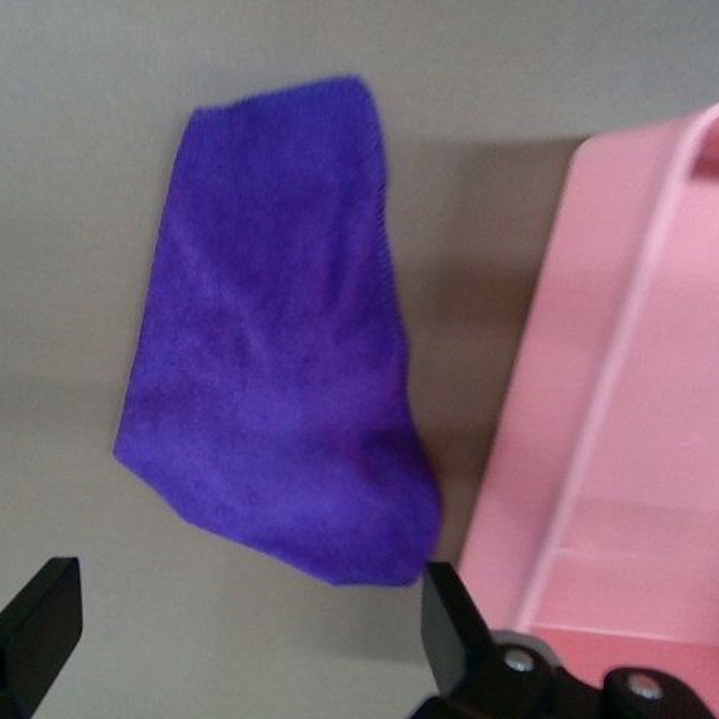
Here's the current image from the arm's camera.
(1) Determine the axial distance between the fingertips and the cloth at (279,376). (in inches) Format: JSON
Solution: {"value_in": 6.2}
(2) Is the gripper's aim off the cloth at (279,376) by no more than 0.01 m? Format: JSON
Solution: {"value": false}
